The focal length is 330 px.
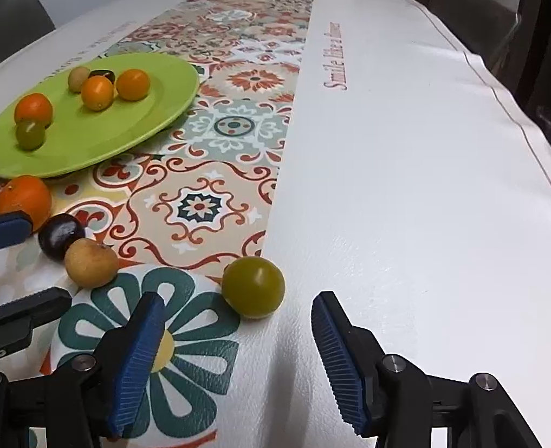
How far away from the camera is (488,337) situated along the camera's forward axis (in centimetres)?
14.7

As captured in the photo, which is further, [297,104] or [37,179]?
[297,104]

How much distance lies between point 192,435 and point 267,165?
0.172 metres

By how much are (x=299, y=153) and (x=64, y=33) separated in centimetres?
64.2

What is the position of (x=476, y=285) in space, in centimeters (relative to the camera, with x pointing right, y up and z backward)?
(11.9, -3.7, -16.9)

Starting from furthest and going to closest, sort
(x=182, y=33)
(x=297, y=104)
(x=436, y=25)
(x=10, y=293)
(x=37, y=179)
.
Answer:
(x=436, y=25) > (x=182, y=33) > (x=297, y=104) > (x=37, y=179) > (x=10, y=293)

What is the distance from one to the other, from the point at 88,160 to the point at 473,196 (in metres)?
0.273

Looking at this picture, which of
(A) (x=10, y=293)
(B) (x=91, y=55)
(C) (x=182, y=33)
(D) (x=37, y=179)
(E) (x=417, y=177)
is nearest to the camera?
(A) (x=10, y=293)

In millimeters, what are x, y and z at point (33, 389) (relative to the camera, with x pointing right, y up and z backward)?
(-61, -44, -62)

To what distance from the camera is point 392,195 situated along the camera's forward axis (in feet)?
0.698

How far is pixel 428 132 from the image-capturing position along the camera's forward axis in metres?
0.267

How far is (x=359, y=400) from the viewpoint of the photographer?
0.075m

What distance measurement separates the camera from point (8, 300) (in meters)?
0.144

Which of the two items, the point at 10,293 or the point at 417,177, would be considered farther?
the point at 417,177

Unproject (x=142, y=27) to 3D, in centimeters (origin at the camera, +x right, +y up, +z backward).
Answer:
(-22.4, 34.2, -47.3)

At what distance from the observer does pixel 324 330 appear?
0.111m

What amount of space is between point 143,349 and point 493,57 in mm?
597

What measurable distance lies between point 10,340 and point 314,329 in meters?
0.116

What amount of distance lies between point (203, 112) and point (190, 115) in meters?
0.012

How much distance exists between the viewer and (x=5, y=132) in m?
0.231

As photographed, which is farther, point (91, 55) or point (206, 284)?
point (91, 55)

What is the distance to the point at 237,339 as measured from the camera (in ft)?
0.479

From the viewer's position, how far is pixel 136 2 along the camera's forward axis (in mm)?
651
